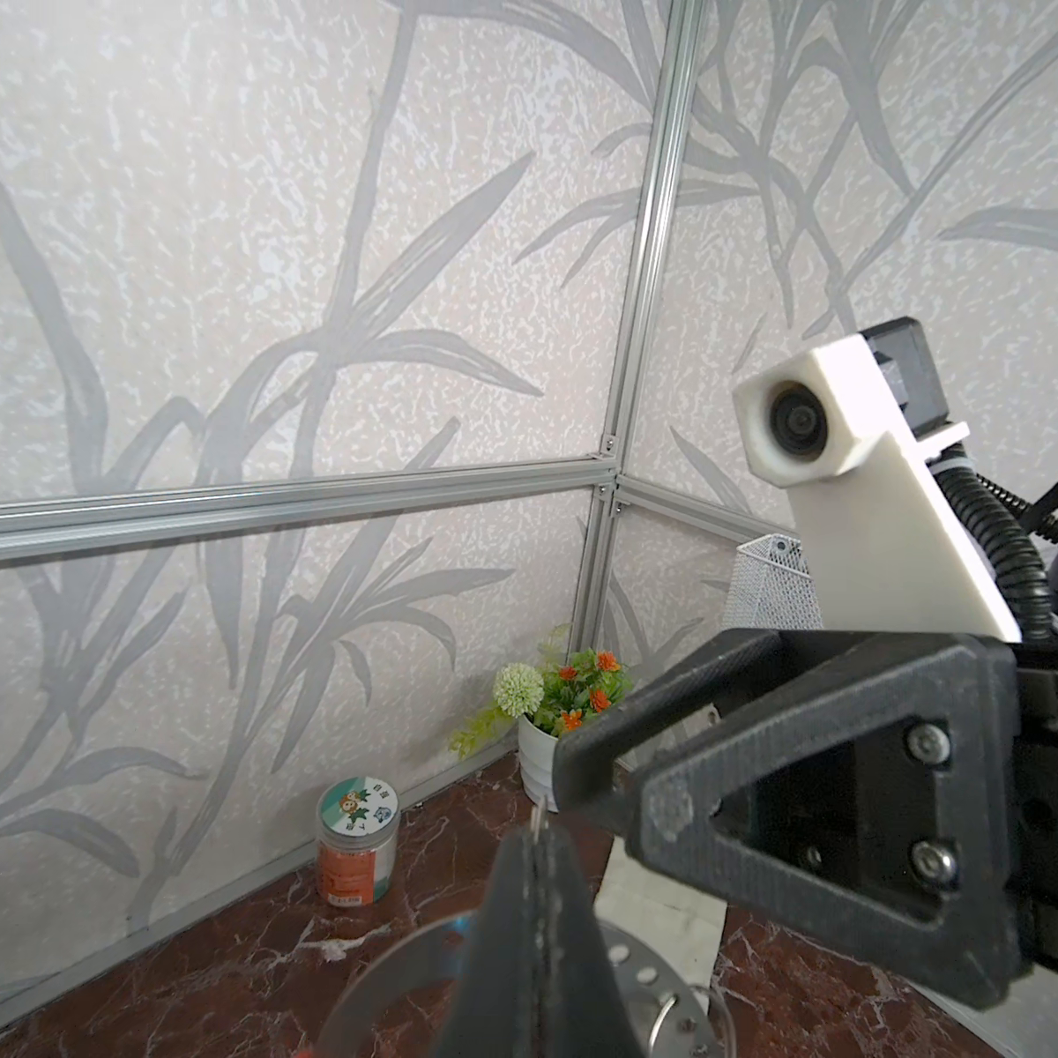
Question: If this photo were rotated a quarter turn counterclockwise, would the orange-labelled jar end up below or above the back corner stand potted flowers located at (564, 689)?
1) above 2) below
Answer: 2

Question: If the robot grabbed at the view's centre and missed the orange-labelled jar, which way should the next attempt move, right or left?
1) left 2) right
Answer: 1

